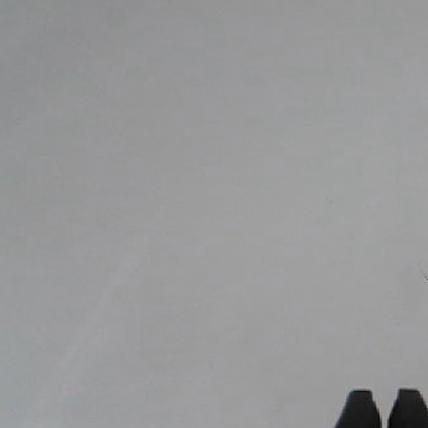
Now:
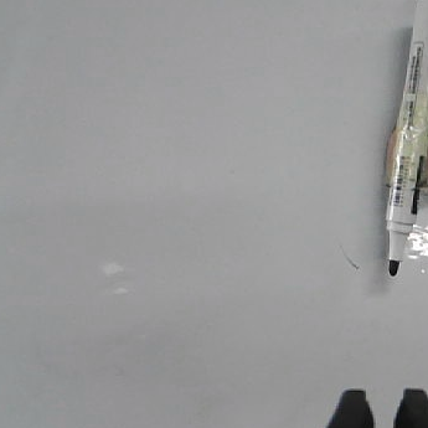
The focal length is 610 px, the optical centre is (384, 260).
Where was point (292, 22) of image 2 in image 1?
[386, 98]
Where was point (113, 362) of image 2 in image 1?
[205, 356]
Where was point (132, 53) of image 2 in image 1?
[260, 117]
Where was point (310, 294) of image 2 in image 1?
[389, 304]
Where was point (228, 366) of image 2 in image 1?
[308, 366]
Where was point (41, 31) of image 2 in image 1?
[195, 102]
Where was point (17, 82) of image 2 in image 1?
[170, 135]
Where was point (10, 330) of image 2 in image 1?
[121, 323]
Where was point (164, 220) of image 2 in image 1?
[268, 237]
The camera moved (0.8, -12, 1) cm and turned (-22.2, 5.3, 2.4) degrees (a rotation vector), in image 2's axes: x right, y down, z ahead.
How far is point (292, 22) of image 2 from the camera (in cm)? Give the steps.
In image 1: (386, 98)
Lens distortion: small
Corrected for the turn = (386, 98) rotated by (22.2, -5.3, -2.4) degrees = (309, -201)
Disparity in y = -201 − 22 = -223 px
Pixels from centre = -201 − 260 = -461 px
Depth = (focal length × move down − pixels from centre × move ahead) ÷ disparity = (610 × (-12) − (-461) × 1) ÷ (-223) = (-7320 − (-461)) ÷ (-223) = -6859 ÷ (-223) = 30.8 cm
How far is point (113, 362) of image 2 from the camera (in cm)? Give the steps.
In image 1: (205, 356)
Lens distortion: small
Corrected for the turn = (205, 356) rotated by (22.2, -5.3, -2.4) degrees = (138, 125)
Disparity in y = 125 − 362 = -237 px
Pixels from centre = 125 − 260 = -135 px
Depth = (focal length × move down − pixels from centre × move ahead) ÷ disparity = (610 × (-12) − (-135) × 1) ÷ (-237) = (-7320 − (-135)) ÷ (-237) = -7185 ÷ (-237) = 30.3 cm
